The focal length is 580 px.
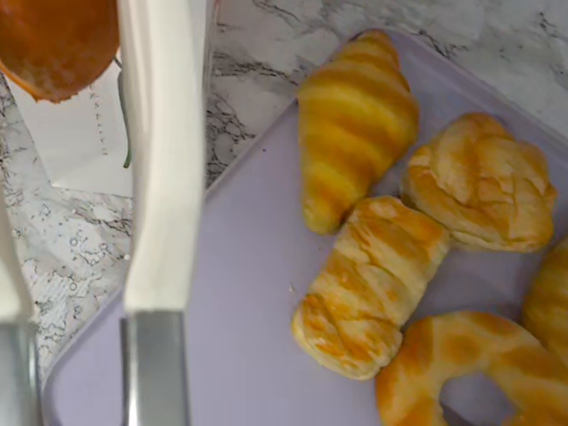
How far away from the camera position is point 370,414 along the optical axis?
409 mm

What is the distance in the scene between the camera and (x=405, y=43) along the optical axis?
19.49 inches

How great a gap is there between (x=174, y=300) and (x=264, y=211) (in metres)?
0.37

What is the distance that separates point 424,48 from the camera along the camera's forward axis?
19.29 inches

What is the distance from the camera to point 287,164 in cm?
45.0

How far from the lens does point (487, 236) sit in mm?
419

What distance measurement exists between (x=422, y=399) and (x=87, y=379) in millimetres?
205

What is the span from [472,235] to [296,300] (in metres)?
0.11

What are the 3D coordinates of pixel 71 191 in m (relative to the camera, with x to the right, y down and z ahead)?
(-0.158, -0.014, 0.414)

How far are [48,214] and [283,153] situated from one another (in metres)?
0.18

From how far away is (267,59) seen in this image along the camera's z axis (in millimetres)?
478

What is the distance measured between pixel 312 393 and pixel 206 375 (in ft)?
0.22

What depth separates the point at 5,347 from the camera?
0.06 m

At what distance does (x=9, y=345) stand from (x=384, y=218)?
14.28 inches

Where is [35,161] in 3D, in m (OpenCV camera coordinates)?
(-0.188, -0.037, 0.415)

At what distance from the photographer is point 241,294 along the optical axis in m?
0.41

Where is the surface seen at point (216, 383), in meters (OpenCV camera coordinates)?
(-0.047, 0.104, 0.394)

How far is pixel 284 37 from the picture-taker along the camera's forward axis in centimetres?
48.7
